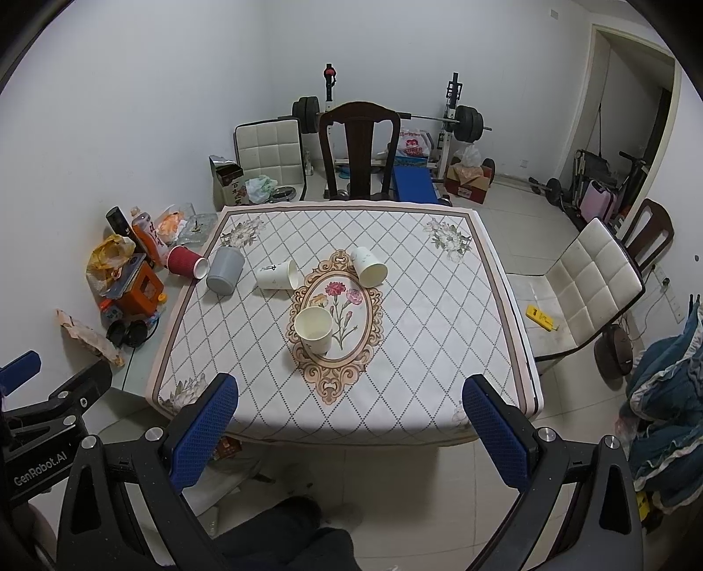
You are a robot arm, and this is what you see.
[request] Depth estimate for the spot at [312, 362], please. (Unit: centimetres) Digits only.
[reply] 55.0
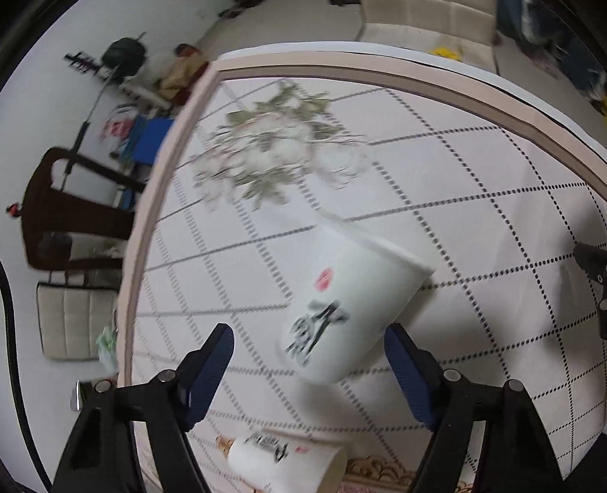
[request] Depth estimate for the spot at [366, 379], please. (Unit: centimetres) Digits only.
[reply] 17.2
